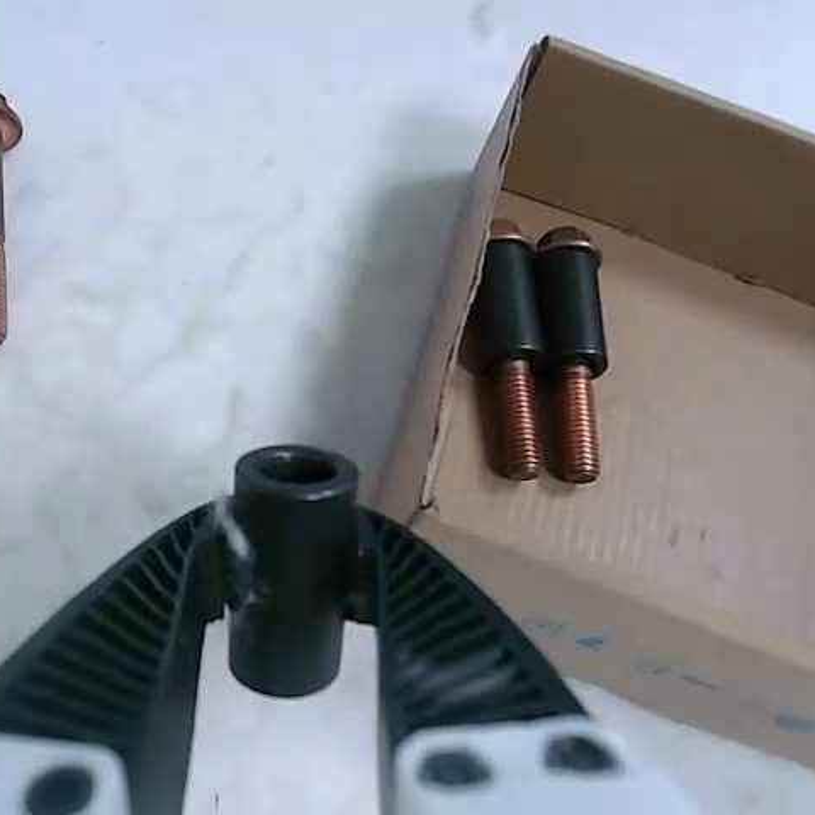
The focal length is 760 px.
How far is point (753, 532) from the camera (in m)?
0.22
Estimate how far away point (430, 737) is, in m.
0.08
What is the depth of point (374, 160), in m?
0.26
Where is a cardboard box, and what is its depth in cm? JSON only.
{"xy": [729, 340], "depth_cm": 24.8}
